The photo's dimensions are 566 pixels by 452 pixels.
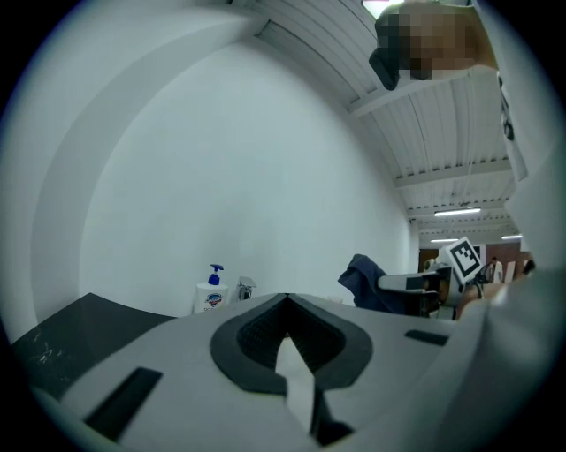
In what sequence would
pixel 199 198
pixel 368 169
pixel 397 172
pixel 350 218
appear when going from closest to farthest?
pixel 199 198, pixel 350 218, pixel 368 169, pixel 397 172

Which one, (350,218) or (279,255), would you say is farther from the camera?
(350,218)

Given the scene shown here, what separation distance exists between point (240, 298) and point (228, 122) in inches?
25.97

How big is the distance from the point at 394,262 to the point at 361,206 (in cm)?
147.1

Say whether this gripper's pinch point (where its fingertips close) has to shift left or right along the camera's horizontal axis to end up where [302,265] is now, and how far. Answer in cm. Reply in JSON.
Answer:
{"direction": "right", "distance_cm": 7.7}

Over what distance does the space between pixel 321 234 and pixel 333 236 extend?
0.380 ft

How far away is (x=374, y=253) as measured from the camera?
3.772ft

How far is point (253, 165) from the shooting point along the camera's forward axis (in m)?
0.501

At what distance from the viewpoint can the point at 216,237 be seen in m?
0.413

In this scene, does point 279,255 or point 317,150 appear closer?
point 279,255

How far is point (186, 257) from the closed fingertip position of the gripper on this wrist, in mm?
399

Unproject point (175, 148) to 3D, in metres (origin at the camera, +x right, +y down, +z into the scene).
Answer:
(-0.367, -0.264, 0.336)

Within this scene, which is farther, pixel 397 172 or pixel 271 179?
pixel 397 172

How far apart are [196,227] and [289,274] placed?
1.353 ft

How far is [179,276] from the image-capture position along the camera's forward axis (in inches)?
13.22

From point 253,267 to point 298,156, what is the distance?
0.574 meters

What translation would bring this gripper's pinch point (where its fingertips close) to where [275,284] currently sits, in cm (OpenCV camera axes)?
(-4.6, 18.7, 41.4)

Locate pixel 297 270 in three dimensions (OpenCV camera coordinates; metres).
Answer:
(0.059, 0.202, 0.595)

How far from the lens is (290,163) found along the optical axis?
24.02 inches

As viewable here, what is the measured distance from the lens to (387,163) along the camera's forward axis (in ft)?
6.160

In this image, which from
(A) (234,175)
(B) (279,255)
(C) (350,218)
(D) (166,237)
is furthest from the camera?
(C) (350,218)

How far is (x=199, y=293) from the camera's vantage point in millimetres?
294

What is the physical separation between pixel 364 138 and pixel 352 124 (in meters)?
0.305

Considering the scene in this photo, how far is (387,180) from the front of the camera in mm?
1740

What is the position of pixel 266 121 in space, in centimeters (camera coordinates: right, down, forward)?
(-8.8, -51.3, 54.6)

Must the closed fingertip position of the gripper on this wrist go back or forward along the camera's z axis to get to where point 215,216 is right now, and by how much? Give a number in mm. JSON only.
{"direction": "forward", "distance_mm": 305}

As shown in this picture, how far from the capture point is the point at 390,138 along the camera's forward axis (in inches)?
55.60
